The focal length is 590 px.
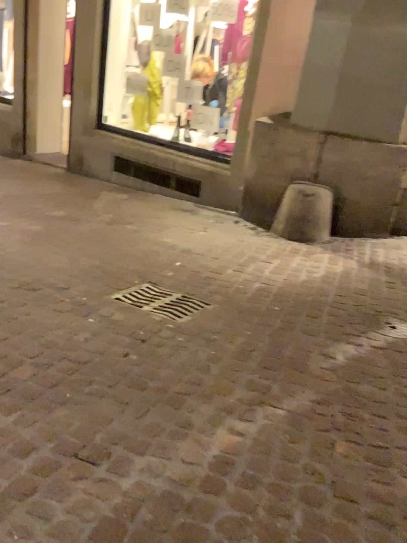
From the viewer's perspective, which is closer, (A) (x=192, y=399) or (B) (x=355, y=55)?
(A) (x=192, y=399)

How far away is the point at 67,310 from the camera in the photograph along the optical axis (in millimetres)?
3025

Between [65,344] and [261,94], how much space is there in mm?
3161

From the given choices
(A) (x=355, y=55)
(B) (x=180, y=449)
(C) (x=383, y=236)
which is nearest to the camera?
(B) (x=180, y=449)

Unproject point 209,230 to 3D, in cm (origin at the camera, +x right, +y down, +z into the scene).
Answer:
(4, -33, 474)

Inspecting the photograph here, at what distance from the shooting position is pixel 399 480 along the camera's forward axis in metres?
1.99

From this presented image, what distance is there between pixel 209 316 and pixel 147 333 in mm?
404

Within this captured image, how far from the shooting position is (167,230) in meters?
4.65

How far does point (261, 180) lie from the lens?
5.02 m

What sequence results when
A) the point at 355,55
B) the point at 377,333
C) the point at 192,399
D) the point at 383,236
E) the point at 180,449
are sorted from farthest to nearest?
1. the point at 383,236
2. the point at 355,55
3. the point at 377,333
4. the point at 192,399
5. the point at 180,449

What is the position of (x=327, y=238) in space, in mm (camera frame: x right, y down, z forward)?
(963, -252, 4622)

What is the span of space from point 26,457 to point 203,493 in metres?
0.59

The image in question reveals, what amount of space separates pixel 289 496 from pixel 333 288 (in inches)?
78.5

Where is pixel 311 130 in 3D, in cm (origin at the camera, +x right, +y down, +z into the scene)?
(84, -110, 471)

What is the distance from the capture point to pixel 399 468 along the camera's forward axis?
205 centimetres

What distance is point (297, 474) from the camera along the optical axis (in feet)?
6.44

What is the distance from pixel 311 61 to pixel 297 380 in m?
3.00

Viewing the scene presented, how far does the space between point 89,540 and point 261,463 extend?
0.66 m

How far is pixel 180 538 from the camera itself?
1.62m

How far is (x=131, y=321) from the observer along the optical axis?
2982 mm

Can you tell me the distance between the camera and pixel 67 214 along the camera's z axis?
4.85m

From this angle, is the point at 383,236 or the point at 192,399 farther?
the point at 383,236
